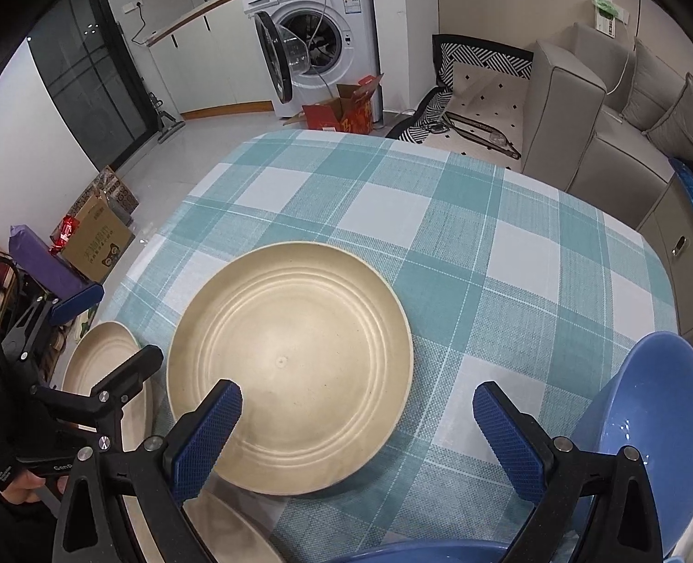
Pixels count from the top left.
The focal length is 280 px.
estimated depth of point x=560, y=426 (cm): 15.2
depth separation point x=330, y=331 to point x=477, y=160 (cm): 9.2
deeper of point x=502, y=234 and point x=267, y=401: point x=502, y=234
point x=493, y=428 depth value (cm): 8.5
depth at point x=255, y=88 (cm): 138.6
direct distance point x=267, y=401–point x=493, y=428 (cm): 17.0
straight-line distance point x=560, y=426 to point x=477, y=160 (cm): 31.7
